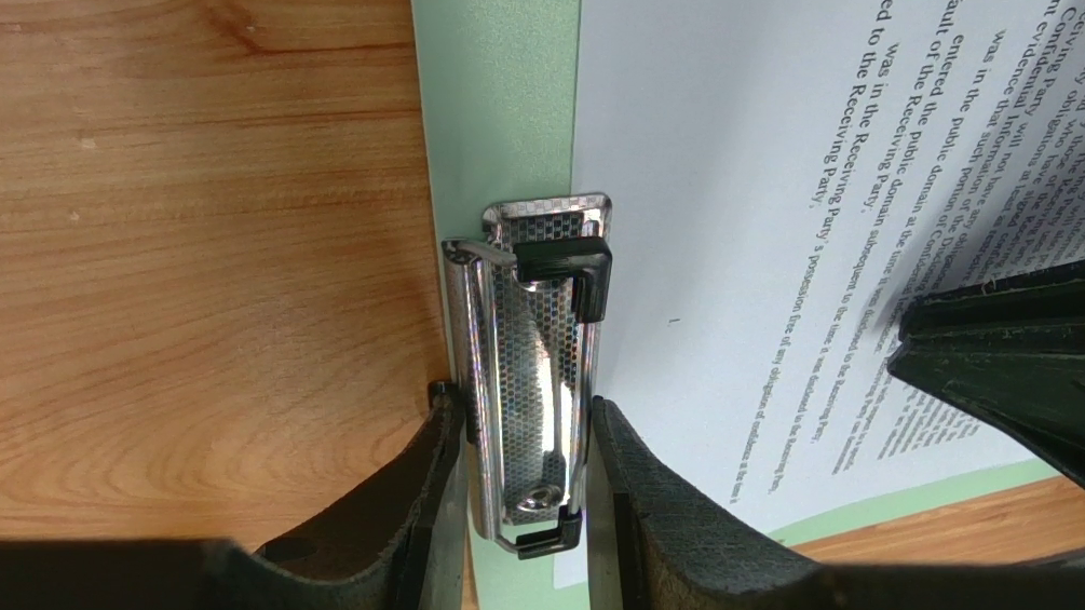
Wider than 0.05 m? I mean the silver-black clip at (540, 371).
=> no
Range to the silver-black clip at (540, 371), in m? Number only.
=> 0.136
